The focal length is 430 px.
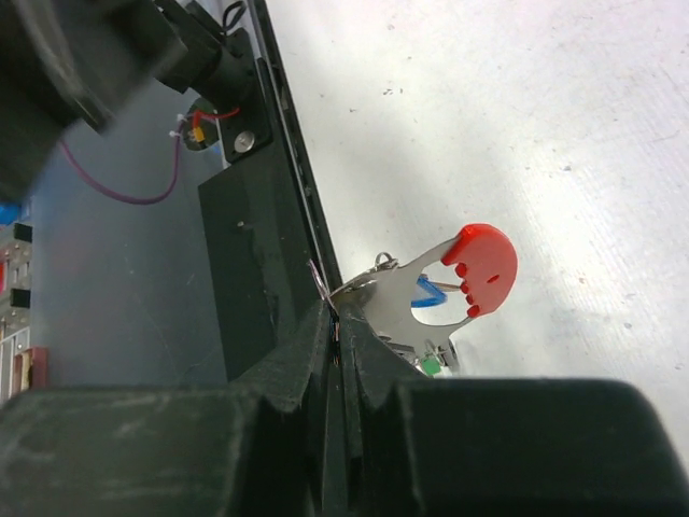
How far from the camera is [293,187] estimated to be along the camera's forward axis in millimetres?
474

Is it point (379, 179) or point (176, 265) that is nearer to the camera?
point (379, 179)

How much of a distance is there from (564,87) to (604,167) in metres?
0.083

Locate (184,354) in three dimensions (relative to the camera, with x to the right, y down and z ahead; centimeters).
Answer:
(-18.3, 11.3, 49.0)

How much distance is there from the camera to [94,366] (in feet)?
1.837

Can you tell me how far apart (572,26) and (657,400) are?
12.44 inches

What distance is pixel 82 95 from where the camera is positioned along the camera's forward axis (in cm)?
10.4

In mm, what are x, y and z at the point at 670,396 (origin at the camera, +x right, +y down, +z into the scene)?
(220, 94, 281)

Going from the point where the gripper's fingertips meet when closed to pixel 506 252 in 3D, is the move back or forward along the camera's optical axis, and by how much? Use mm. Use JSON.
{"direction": "forward", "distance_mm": 28}

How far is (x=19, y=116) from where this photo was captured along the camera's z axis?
136 millimetres

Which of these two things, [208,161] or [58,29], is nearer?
[58,29]

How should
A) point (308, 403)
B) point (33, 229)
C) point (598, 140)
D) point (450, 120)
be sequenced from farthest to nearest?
point (33, 229), point (450, 120), point (598, 140), point (308, 403)

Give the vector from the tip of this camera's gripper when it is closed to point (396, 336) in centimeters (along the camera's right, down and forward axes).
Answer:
(2.5, 1.4, 2.6)

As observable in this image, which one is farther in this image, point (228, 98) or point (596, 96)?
point (228, 98)

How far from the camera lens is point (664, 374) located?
0.285m

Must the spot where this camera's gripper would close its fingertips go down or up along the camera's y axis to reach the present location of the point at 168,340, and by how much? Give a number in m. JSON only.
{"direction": "down", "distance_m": 0.082}

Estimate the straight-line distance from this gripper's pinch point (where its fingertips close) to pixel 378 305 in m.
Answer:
0.019

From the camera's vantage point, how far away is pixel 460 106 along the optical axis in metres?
0.406

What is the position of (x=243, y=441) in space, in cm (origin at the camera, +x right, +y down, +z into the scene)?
(-0.9, 1.6, 3.6)

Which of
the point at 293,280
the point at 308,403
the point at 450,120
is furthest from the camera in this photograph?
the point at 293,280

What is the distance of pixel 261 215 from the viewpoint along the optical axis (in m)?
0.485

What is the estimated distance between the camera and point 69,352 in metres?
0.592

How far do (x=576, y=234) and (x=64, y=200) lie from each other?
0.746 metres

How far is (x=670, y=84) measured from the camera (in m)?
0.327

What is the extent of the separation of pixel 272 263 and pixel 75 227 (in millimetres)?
399

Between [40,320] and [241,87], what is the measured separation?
0.474 meters

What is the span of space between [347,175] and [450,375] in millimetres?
225
